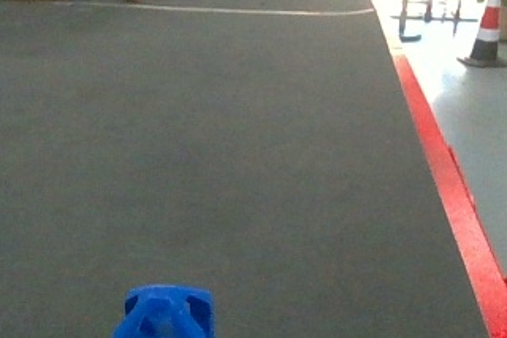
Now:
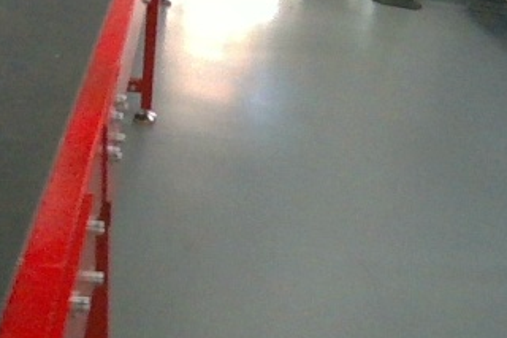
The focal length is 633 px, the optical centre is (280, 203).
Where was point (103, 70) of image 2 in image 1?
[438, 152]
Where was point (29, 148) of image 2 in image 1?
[421, 233]
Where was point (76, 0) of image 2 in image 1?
[368, 89]
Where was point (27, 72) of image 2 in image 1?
[370, 159]
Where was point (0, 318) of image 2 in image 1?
out of view
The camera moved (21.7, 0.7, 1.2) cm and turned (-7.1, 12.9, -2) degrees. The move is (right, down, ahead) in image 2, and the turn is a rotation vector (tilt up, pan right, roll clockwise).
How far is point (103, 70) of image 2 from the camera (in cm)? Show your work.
Match in image 1: (438, 152)
Lens distortion: small
Corrected for the turn = (438, 152) rotated by (7.1, -12.9, 2) degrees = (297, 77)
Parallax in x = 297 - 103 = 194 px
Pixels from centre = 297 - 280 = 17 px
Depth = (focal length * move right - pixels from centre * move ahead) / parallax = (633 * 21.7 - 17 * 1.2) / 194 = (13736.1 - 20.4) / 194 = 13715.7 / 194 = 70.7 cm
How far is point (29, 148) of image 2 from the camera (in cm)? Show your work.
Match in image 1: (421, 233)
Lens distortion: small
Corrected for the turn = (421, 233) rotated by (7.1, -12.9, 2) degrees = (276, 157)
Parallax in x = 276 - 29 = 247 px
Pixels from centre = 276 - 280 = -4 px
Depth = (focal length * move right - pixels from centre * move ahead) / parallax = (633 * 21.7 - (-4) * 1.2) / 247 = (13736.1 - (-4.8)) / 247 = 13740.9 / 247 = 55.6 cm
